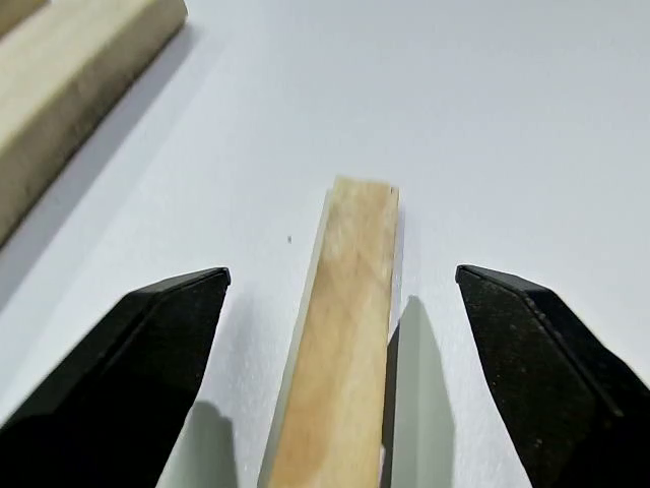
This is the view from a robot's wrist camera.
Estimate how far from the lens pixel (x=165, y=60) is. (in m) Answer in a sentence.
From the lens, pixel (x=165, y=60) is about 0.183 metres away.
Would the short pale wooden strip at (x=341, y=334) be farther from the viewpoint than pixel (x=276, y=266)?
no
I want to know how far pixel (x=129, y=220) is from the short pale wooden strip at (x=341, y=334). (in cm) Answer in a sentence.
The real-world distance between pixel (x=129, y=220) and the short pale wooden strip at (x=341, y=334) is approximately 10.7 centimetres.
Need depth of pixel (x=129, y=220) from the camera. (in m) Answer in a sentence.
Measured from the camera, pixel (x=129, y=220) is 0.133 metres away.
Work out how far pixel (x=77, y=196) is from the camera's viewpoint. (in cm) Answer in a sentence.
Looking through the camera, pixel (x=77, y=196) is about 13.6 centimetres away.
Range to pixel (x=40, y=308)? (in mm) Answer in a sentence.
Pixel (x=40, y=308) has a depth from the camera of 114 millimetres.
